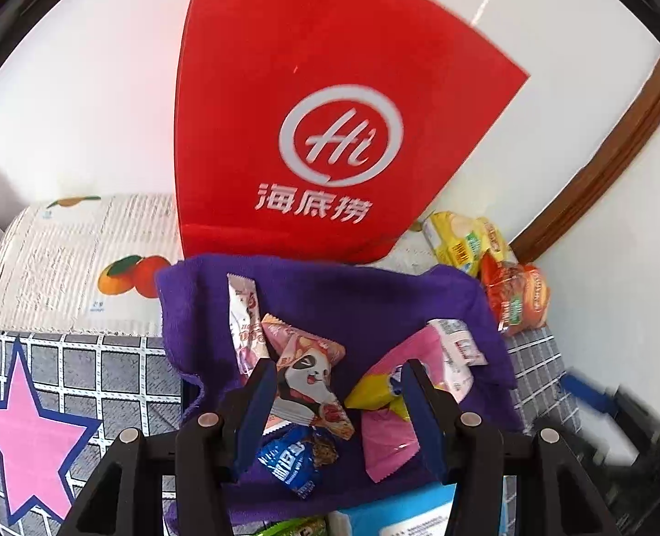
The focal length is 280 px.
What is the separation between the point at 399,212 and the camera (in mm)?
257

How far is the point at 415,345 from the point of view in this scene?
232mm

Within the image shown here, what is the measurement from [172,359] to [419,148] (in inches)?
9.28

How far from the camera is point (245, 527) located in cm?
13.8

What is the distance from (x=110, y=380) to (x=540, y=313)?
0.562 metres

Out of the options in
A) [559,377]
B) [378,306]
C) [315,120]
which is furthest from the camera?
[559,377]

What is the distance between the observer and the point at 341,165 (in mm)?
200

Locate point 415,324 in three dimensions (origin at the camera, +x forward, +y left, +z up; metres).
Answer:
(0.303, -0.096, -0.063)

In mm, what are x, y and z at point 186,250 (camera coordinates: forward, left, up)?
(248, 138, 19)

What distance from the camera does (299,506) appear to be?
0.140 m

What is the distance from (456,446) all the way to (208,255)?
0.226 meters

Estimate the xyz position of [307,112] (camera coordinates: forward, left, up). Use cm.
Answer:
(15.9, 1.5, 9.8)

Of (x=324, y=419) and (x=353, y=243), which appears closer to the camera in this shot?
(x=324, y=419)

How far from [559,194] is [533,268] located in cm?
27.6

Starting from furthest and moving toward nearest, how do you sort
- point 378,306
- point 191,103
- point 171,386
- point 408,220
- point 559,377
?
point 559,377, point 378,306, point 408,220, point 171,386, point 191,103

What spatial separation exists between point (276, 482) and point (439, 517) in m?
0.128

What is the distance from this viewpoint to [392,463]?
191mm

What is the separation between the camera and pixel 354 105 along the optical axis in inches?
6.24

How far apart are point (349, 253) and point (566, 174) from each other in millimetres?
533

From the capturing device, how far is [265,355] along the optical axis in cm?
20.3

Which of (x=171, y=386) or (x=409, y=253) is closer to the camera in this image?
(x=171, y=386)

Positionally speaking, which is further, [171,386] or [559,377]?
[559,377]

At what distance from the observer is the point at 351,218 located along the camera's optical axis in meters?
0.252
